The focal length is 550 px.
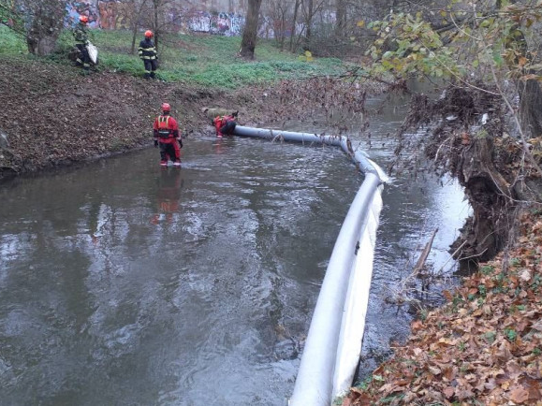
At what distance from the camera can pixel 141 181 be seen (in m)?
12.1

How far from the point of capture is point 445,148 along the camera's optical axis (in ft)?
26.3

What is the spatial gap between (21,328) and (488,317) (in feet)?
15.7

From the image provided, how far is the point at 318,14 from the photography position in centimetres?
3818

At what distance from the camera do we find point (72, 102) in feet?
49.4

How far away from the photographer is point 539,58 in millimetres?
8538

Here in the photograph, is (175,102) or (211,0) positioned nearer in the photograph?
(175,102)

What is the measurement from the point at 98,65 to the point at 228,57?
38.5ft

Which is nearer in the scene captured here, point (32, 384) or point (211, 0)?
point (32, 384)

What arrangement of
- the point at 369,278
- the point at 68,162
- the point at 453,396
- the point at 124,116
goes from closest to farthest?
the point at 453,396
the point at 369,278
the point at 68,162
the point at 124,116

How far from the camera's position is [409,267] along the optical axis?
7.83 m

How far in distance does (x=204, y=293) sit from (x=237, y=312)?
0.63 metres

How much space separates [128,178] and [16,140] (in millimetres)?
2741

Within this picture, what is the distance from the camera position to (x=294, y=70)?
28.7 metres

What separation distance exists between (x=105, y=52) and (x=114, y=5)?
1.85m

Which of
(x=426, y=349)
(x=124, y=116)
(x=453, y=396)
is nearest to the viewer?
(x=453, y=396)

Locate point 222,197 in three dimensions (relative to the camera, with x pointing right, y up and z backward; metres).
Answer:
(-0.96, 0.10, -10.78)

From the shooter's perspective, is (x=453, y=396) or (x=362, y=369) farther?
(x=362, y=369)

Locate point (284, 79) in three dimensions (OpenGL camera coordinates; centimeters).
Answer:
(62, 587, -2603)

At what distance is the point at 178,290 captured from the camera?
6.85 m

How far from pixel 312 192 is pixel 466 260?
391cm

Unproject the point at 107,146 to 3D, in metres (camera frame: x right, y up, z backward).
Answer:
(-4.32, 1.49, -14.44)

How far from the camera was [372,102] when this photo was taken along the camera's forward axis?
83.7 ft
